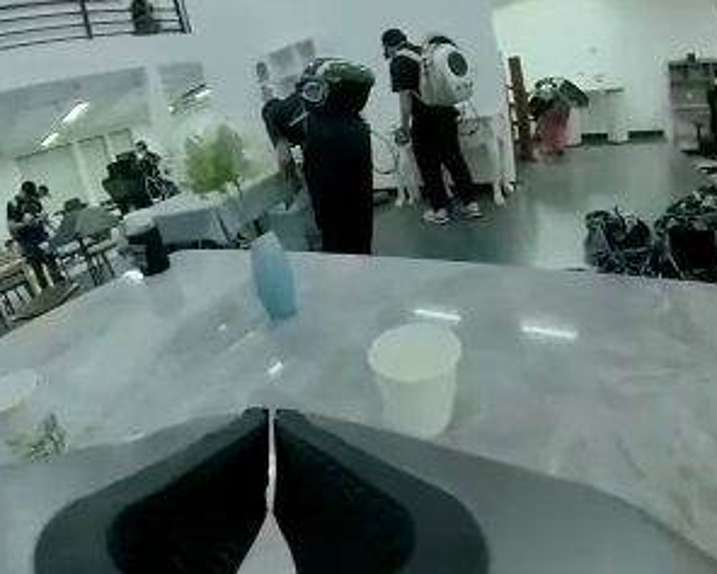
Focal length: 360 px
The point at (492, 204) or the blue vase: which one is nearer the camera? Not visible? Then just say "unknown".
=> blue vase
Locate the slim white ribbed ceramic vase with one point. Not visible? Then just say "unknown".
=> unknown
